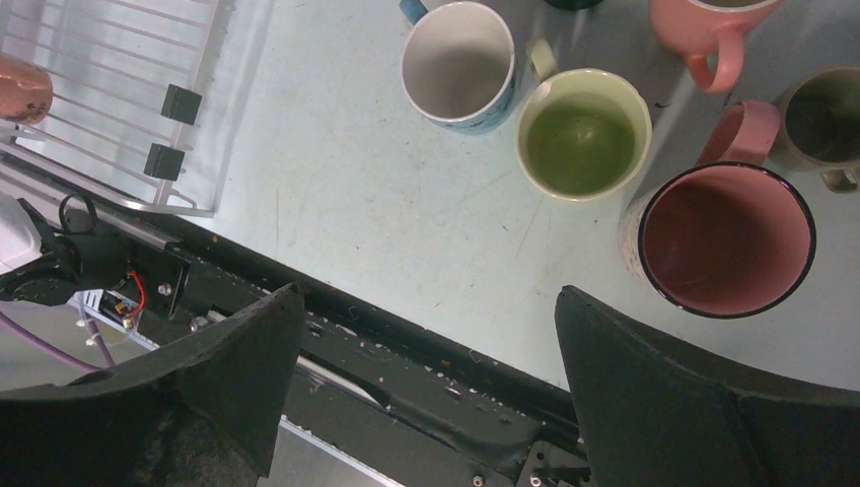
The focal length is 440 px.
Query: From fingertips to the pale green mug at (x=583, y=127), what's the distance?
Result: 27.4 cm
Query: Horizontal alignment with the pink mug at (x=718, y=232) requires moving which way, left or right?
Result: right
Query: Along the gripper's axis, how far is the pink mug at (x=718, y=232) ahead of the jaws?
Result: 13.7 cm
